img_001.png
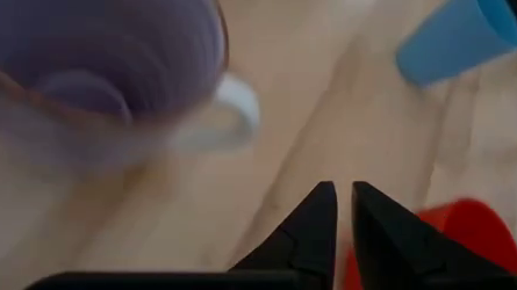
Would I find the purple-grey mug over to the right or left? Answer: left
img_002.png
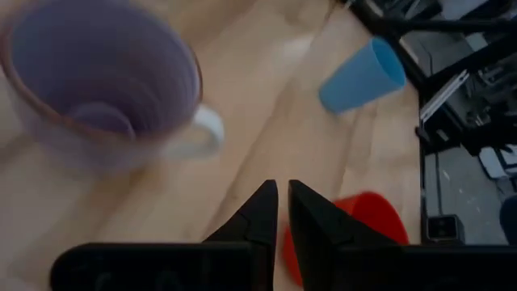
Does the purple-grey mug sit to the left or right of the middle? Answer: left
